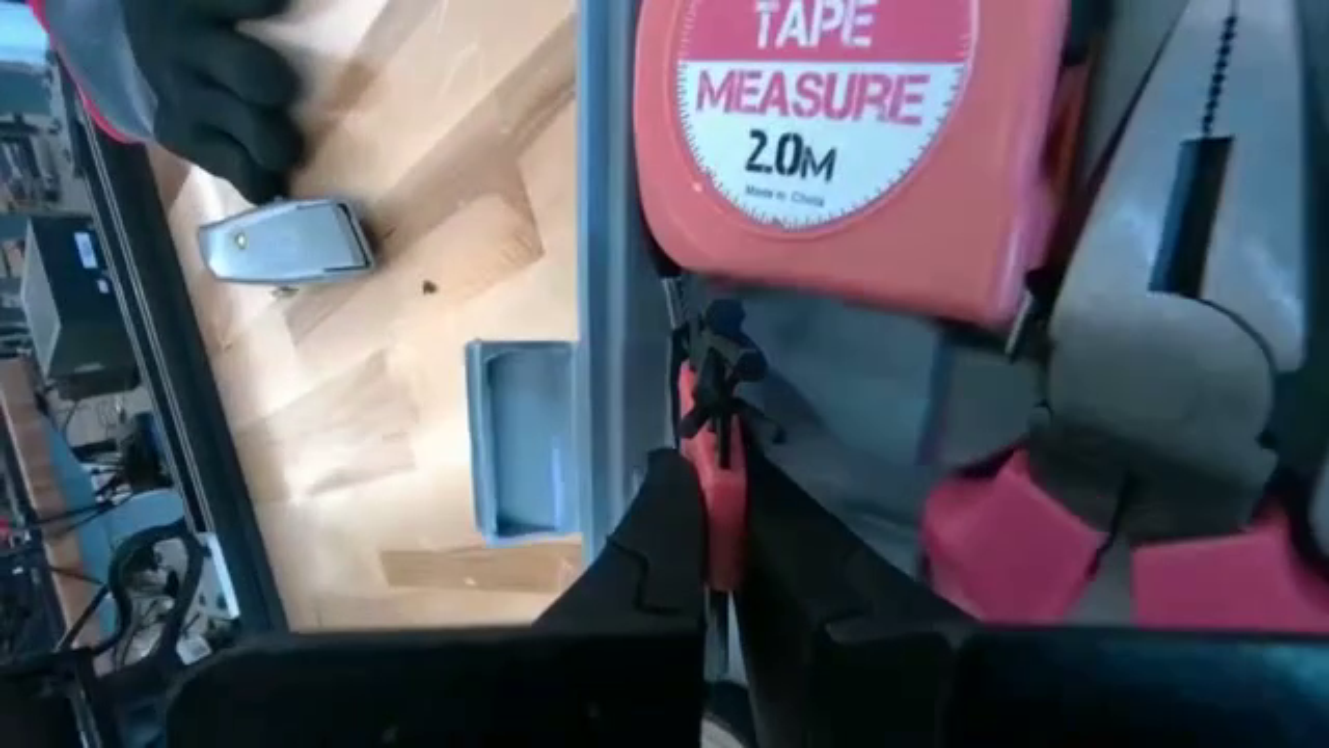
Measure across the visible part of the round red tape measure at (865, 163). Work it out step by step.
Actual size ~ 5.6 cm
Edge pixels: (636, 163), (1039, 163)
Size in pixels = 1039 - 636 = 403 px
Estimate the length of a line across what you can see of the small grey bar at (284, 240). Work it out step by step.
Actual size ~ 3.1 cm
Edge pixels: (278, 202), (292, 288)
Size in pixels = sqrt((292 - 278)**2 + (288 - 202)**2) = 87 px
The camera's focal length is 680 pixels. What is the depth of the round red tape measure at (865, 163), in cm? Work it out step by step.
Depth = focal length * actual size / size in pixels = 680 * 5.6 / 403 = 9.4 cm
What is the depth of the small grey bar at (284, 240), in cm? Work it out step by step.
Depth = focal length * actual size / size in pixels = 680 * 3.1 / 87 = 24.2 cm
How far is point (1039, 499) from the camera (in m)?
0.084
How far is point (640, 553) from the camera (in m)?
0.070
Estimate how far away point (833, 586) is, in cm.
6.5
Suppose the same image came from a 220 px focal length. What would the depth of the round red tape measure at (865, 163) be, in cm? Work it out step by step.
Depth = focal length * actual size / size in pixels = 220 * 5.6 / 403 = 3.1 cm
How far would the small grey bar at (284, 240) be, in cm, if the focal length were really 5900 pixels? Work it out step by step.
Depth = focal length * actual size / size in pixels = 5900 * 3.1 / 87 = 210.2 cm
